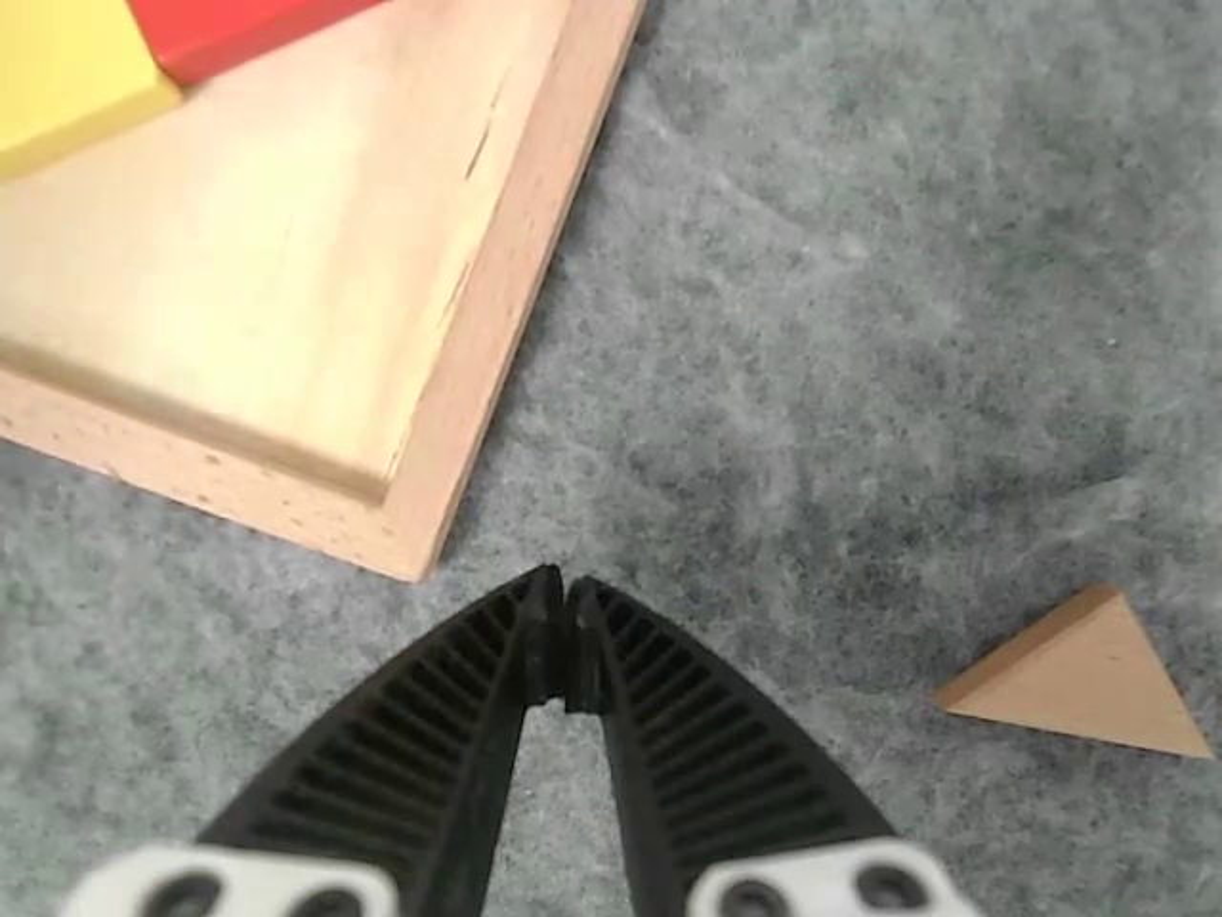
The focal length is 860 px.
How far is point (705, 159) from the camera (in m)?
0.141
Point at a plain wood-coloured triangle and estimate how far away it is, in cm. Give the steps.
Pixel: (1079, 677)
Edge pixels: (1073, 734), (1099, 587)
Apparent size = √((1099 − 1073)² + (734 − 587)²) = 149 px
Actual size ≈ 2.4 cm
Depth = focal length × actual size ÷ apparent size = 860 × 2.4 ÷ 149 = 13.9 cm
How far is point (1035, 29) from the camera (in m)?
0.142
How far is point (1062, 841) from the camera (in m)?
0.148
